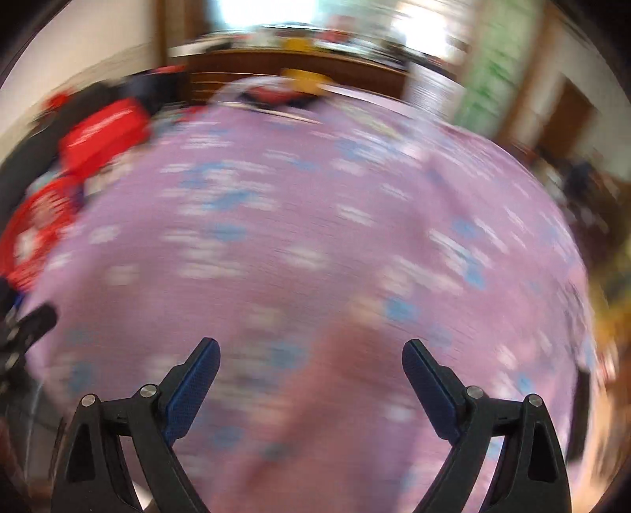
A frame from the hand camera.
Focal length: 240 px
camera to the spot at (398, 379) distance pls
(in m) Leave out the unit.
0.167
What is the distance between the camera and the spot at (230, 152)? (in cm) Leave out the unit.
30.4
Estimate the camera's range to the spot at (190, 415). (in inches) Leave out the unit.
2.8
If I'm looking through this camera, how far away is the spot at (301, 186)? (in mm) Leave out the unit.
273
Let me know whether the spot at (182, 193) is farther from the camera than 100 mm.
Yes
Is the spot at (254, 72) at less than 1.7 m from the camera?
Yes
